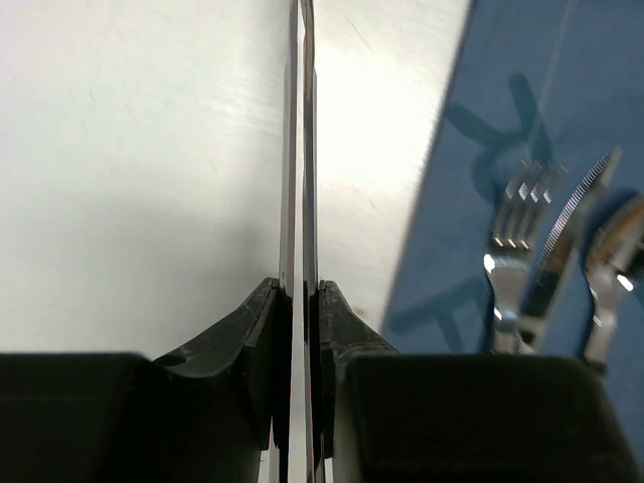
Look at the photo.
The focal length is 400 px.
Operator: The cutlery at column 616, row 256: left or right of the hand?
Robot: right
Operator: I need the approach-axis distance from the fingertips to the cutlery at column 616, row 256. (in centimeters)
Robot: 4.2 centimeters
